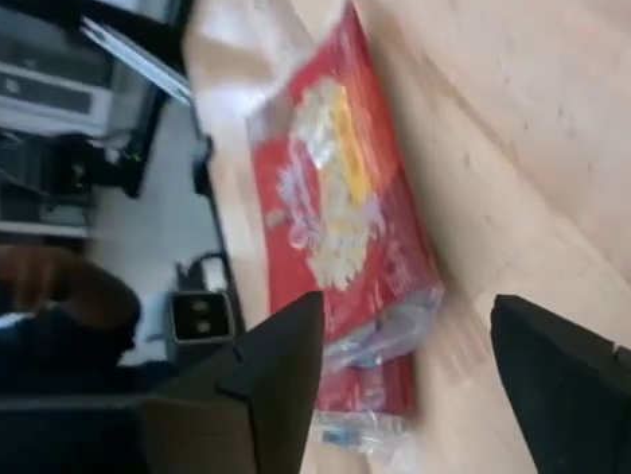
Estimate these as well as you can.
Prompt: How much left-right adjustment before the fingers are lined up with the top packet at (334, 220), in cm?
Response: left: 2.4

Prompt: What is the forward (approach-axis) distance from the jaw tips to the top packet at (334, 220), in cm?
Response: 9.6

